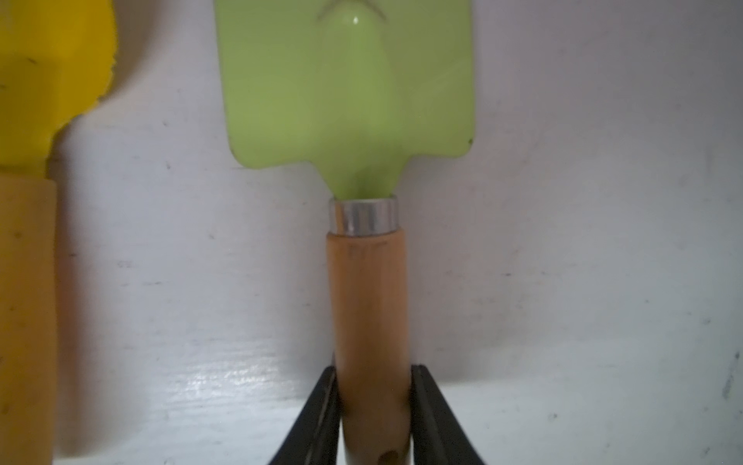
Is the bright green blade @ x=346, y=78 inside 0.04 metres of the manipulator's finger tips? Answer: no
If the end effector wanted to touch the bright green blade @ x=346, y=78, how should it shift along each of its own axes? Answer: left by 0.007 metres, up by 0.091 metres, forward by 0.014 metres
